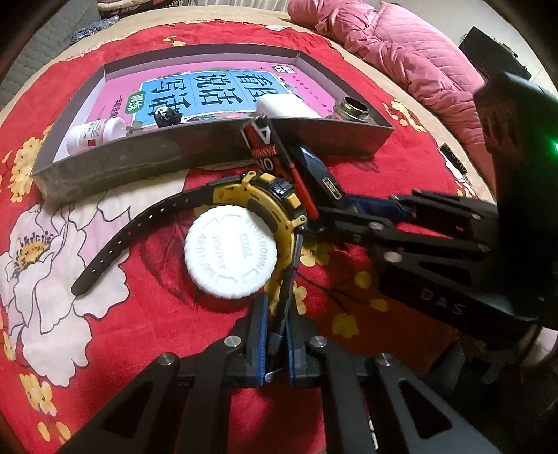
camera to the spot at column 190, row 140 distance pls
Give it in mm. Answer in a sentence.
It's 110 millimetres away.
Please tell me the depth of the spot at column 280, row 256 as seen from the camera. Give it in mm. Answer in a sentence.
The spot at column 280, row 256 sits about 114 millimetres away.
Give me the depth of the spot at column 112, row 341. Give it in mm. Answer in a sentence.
The depth is 75 millimetres.
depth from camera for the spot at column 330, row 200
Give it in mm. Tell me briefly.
Maybe 130 millimetres.
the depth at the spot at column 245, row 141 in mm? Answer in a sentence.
The depth is 127 millimetres.
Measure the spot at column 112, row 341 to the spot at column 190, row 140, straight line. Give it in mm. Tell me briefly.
About 120 millimetres apart.
